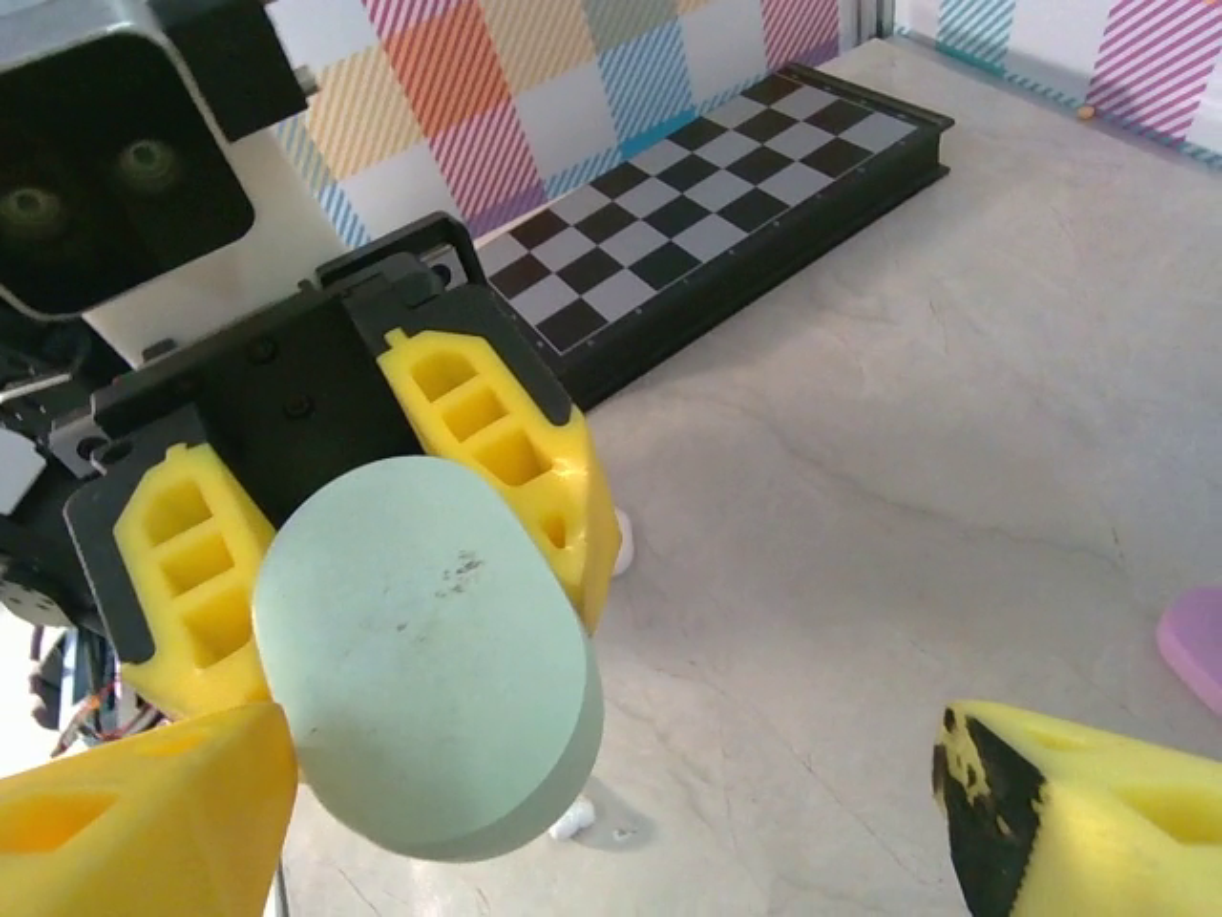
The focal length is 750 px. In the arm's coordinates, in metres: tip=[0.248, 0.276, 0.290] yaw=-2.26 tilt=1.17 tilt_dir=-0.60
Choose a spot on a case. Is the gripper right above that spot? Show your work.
Case: pixel (421, 650)
Going straight down, the gripper lands at: (614, 744)
Gap right in the image ~ -0.023 m
Gap up in the image ~ 0.011 m
Image right, in the arm's axes = (cos(yaw), sin(yaw)) = (cos(-2.26), sin(-2.26)) = (-0.636, -0.772)
Image up, in the arm's axes = (-sin(yaw), cos(yaw)) = (0.772, -0.636)
Move = gap right * image right + gap up * image up = -0.023 * (-0.636, -0.772) + 0.011 * (0.772, -0.636) = (0.023, 0.011) m
Goal = tip + move = (0.248, 0.276) + (0.023, 0.011) = (0.271, 0.287) m
Length of the move = sqrt(0.023**2 + 0.011**2) = 0.025 m
Lined up (within 0.02 m)? 0.025 >= 0.02, so no
